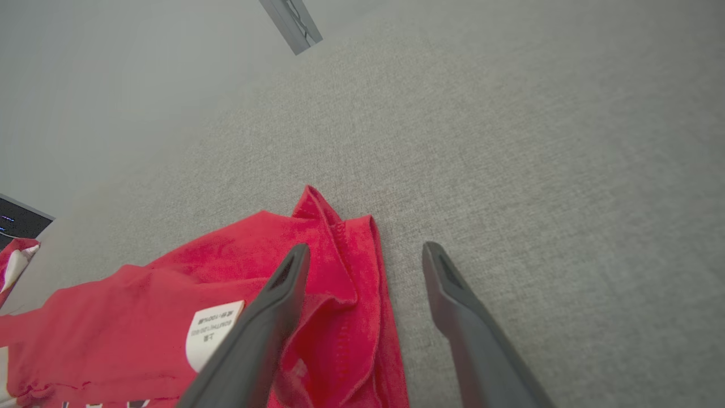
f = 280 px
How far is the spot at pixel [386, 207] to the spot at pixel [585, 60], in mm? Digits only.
125
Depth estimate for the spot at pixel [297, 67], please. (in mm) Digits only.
305
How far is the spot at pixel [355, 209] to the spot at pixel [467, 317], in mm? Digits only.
87
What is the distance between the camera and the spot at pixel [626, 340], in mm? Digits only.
79
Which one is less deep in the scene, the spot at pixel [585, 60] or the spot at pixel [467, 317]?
spot at pixel [467, 317]
